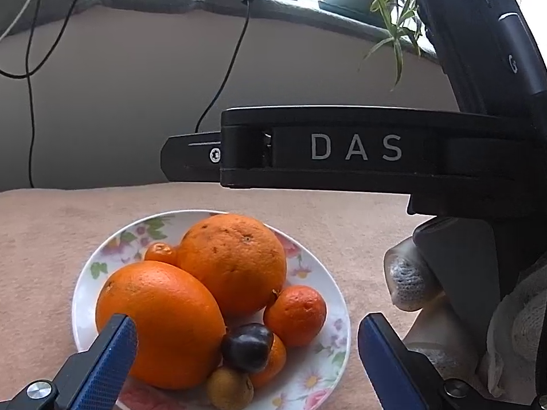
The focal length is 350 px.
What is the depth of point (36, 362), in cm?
18.3
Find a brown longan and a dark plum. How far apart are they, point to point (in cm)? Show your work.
Brown longan: pixel (229, 389), depth: about 16.4 cm
Dark plum: pixel (246, 346), depth: about 16.5 cm
Gap in the image plane: about 2.5 cm
Depth gap = 16.5 - 16.4 = 0.1 cm
Distance = sqrt(gap in the image plane^2 + depth gap^2) = sqrt(2.5^2 + 0.1^2) = 2.5 cm
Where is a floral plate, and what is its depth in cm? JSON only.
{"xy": [328, 335], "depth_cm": 22.2}
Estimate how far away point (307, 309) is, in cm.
20.4
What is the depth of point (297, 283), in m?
0.261
